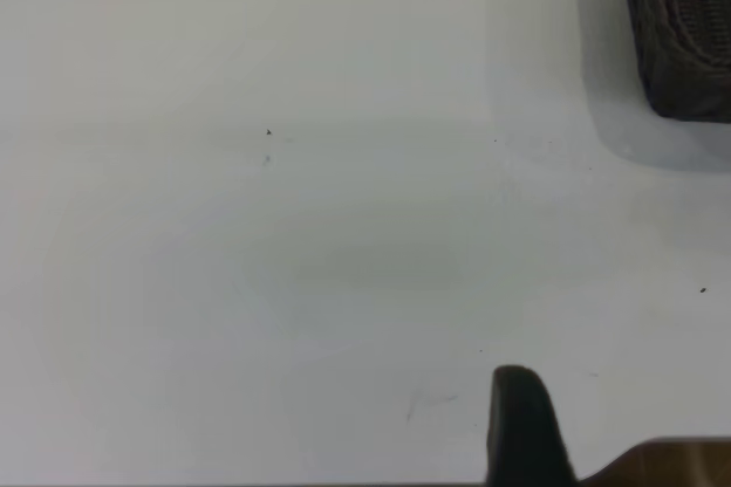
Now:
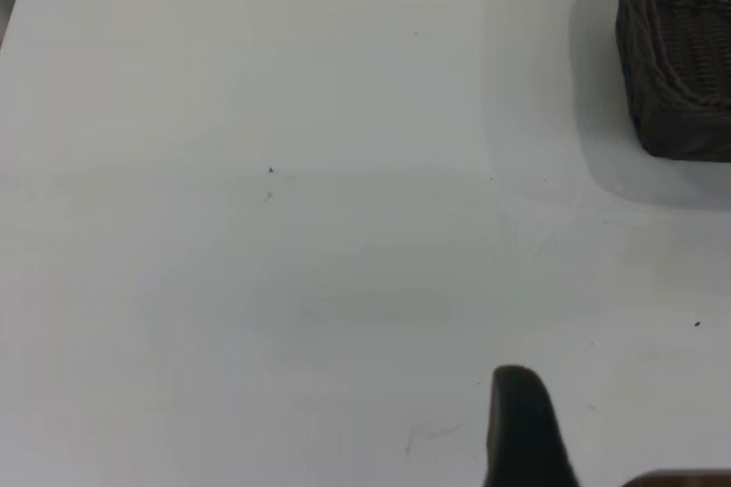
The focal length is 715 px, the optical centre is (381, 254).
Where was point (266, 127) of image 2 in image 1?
[263, 85]
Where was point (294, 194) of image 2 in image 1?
[293, 157]
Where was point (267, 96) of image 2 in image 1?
[264, 53]
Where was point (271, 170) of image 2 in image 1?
[269, 132]
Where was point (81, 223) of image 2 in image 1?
[75, 185]
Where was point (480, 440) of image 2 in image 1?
[481, 407]
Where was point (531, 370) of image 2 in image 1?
on the gripper
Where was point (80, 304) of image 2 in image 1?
[76, 270]
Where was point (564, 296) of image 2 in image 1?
[567, 262]
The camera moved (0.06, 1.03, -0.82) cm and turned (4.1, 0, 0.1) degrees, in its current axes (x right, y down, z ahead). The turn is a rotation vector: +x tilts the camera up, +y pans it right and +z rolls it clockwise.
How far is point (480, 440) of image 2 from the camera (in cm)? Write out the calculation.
In image 1: (481, 407)
Lens distortion: small
Without the rotation = (481, 407) rotated by (-4.1, 0, -0.1) degrees = (483, 461)
Parallax in y = 461 − 440 = 21 px
Pixels from centre = 461 − 254 = 207 px
Depth = (focal length × move down − pixels from centre × move ahead) ÷ parallax = (715 × 1.03 − 207 × (-0.82)) ÷ 21 = (736.45 − (-169.74)) ÷ 21 = 906.19 ÷ 21 = 43.2 cm
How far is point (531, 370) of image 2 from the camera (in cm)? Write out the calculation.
In image 1: it moves with the camera, so can't triangulate
Estimated depth ≈ 44.6 cm
